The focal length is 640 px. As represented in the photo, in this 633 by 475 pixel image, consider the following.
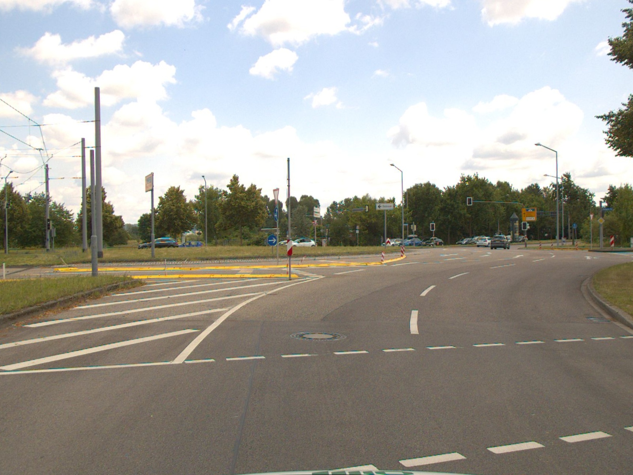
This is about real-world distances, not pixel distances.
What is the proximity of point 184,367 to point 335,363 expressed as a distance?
1.75 metres

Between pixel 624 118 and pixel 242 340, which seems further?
pixel 624 118

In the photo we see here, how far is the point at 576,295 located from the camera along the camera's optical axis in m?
15.9

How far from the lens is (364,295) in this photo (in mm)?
15824

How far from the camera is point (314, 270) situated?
2477 centimetres

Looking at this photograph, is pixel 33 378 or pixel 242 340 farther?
pixel 242 340

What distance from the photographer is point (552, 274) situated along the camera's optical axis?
2303 cm

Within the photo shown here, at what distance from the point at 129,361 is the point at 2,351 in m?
1.89

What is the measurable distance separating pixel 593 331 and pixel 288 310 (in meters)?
5.64

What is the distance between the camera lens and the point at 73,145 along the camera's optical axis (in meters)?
50.0

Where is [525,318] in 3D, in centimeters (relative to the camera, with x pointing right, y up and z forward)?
(387, -143, 1174)

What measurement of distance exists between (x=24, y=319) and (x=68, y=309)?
5.18 ft

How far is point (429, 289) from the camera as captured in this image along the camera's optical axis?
17224mm

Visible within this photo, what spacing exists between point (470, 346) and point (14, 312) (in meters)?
7.46

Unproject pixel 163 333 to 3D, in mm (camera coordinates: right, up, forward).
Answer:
(-2266, -1368, 9563)

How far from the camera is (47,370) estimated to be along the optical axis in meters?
7.10

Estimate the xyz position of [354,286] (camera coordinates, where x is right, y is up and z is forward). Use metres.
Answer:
(1.08, -1.34, 18.24)

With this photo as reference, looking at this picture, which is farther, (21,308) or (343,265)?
(343,265)

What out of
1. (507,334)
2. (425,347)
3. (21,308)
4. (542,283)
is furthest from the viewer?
(542,283)

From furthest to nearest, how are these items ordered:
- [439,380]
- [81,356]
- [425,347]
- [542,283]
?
[542,283] → [425,347] → [81,356] → [439,380]

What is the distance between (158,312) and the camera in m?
12.2

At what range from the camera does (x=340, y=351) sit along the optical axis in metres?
8.37

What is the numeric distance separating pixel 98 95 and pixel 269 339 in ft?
92.8
